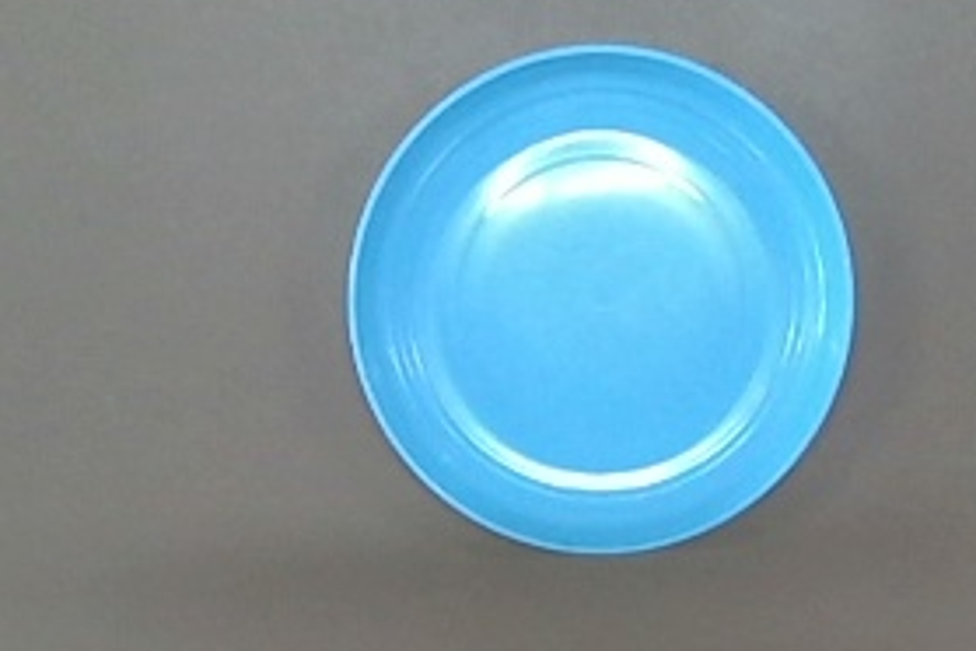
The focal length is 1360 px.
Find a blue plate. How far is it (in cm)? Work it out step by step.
Pixel: (603, 288)
Edges: (601, 47), (601, 551)
Span in pixels = 551 − 47 = 504 px
Real span ≈ 19.5 cm
Depth = focal length × real span / span in pixels = 1360 × 19.5 / 504 = 52.6 cm
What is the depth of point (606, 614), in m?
0.58
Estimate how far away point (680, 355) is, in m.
0.55
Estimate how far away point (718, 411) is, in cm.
55.2
